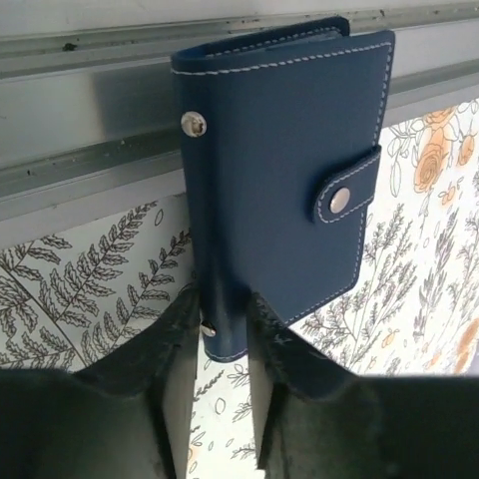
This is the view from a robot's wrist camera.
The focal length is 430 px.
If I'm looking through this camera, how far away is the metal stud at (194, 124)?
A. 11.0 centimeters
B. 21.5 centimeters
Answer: A. 11.0 centimeters
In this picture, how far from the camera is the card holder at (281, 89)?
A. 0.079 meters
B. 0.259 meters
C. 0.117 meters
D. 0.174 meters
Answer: C. 0.117 meters
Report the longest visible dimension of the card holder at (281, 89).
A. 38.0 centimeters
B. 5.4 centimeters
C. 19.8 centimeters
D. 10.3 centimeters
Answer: D. 10.3 centimeters
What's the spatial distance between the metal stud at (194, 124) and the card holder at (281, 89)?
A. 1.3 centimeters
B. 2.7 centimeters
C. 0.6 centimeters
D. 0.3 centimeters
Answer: B. 2.7 centimeters
